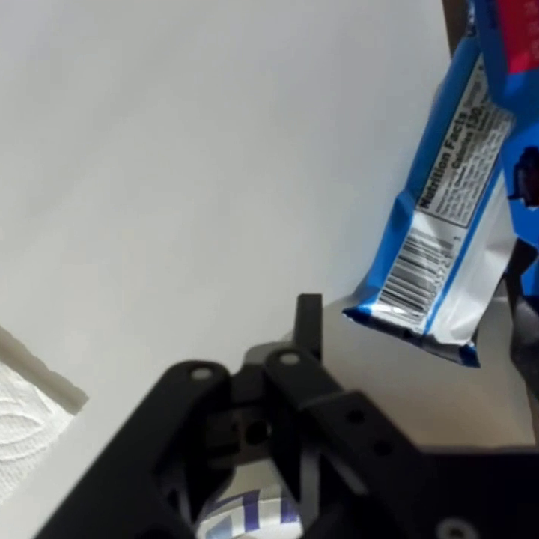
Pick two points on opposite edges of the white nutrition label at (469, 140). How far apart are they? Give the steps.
Actual size ≈ 1.7 cm
Edges: (448, 132), (498, 153)
Apparent size = sqrt((498 - 448)^2 + (153 - 132)^2) = 54 px
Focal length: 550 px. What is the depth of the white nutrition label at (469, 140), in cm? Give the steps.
Depth = focal length * actual size / apparent size = 550 * 1.7 / 54 = 17.3 cm
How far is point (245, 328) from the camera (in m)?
0.200
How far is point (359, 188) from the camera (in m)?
0.200
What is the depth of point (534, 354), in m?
0.152
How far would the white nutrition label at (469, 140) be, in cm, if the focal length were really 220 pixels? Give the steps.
Depth = focal length * actual size / apparent size = 220 * 1.7 / 54 = 6.9 cm
